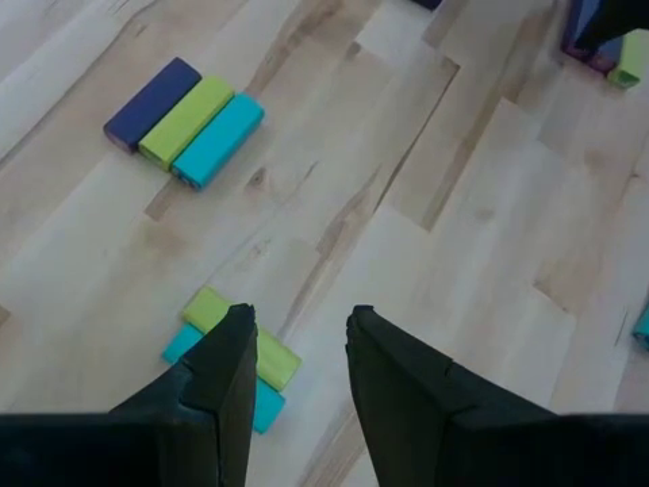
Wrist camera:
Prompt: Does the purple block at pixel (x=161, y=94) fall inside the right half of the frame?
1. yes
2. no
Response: 2.

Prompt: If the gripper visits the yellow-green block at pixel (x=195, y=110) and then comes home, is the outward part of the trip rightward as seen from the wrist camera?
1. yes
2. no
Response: 2.

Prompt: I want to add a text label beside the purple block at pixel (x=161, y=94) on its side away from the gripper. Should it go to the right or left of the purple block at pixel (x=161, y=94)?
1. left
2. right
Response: 1.

